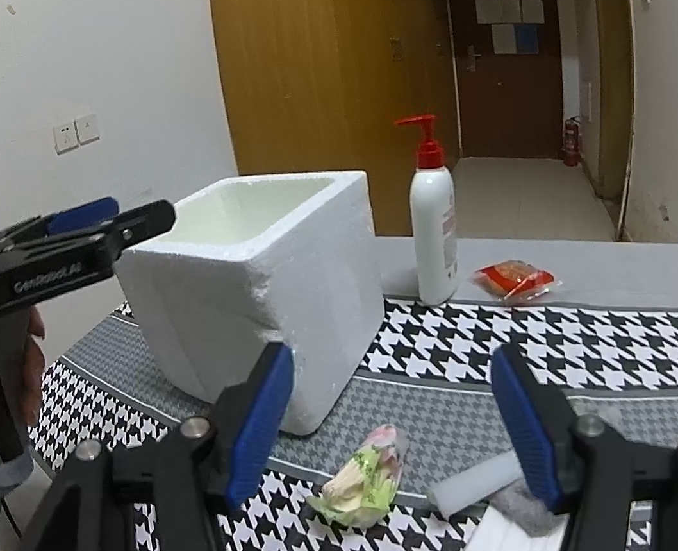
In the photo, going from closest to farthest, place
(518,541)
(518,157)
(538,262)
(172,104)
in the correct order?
(518,541)
(538,262)
(172,104)
(518,157)

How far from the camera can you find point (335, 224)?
0.985 ft

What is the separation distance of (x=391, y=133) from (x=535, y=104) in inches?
86.85

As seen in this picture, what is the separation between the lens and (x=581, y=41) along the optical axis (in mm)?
2426

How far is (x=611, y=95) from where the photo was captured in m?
1.948

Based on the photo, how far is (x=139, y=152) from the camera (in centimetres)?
124.3

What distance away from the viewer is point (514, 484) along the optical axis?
20.6 cm

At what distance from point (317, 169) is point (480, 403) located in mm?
1413

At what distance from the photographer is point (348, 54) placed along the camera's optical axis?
136.7 centimetres

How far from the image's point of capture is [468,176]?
317.0 centimetres

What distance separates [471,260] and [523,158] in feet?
11.693

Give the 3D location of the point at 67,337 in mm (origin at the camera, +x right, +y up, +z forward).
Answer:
(-897, -214, 1052)

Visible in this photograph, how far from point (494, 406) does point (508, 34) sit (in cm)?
377.4

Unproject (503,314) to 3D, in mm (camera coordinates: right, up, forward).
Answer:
(170, -43, 383)

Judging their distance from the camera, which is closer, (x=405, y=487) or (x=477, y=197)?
(x=405, y=487)

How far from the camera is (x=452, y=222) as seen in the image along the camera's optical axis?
0.398 m

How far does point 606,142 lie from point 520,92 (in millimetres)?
1308

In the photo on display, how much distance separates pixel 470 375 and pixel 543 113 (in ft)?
12.184

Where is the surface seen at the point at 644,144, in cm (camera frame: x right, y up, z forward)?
(140.5, 59.5, 134.1)

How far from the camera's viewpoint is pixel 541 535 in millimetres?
177

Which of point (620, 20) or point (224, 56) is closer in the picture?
point (224, 56)

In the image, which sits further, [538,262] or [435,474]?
[538,262]

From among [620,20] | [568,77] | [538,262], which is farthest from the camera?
[568,77]
